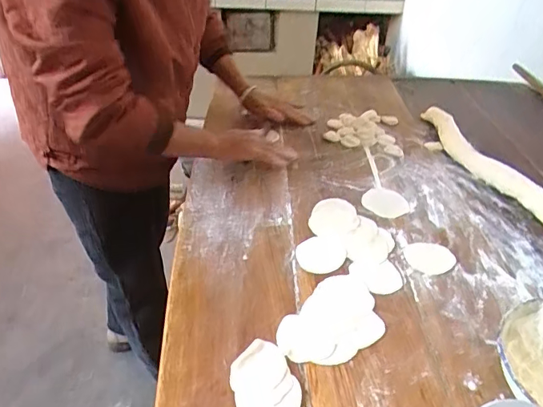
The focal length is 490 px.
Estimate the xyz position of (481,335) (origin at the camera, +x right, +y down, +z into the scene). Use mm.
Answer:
(270, 169, 625)

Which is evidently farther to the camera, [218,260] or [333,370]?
[218,260]

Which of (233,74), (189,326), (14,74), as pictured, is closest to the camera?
(189,326)

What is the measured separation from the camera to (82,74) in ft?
2.636

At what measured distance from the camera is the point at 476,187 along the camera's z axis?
0.914m

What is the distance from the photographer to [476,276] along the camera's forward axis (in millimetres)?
713

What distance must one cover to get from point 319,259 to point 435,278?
0.557 ft

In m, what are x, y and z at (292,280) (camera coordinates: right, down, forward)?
(0.030, 0.109, 0.697)

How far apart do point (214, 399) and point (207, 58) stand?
2.931 ft

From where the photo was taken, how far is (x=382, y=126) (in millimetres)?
1096

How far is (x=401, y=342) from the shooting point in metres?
0.606

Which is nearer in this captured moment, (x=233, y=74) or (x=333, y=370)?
(x=333, y=370)

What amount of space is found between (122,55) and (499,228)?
0.674m

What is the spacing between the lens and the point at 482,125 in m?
1.157

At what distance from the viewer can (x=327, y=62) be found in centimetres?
269.6

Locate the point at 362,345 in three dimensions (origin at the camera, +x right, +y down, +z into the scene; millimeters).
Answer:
(112, 176, 601)

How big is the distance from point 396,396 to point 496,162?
1.893 feet

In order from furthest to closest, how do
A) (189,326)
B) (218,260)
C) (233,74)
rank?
(233,74)
(218,260)
(189,326)

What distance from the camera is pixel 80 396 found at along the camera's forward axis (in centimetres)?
142.7

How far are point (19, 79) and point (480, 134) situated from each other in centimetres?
95.2

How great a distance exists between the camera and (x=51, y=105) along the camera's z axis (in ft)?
2.709

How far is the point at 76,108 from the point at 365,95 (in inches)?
28.98

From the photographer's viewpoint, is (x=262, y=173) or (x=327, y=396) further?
(x=262, y=173)
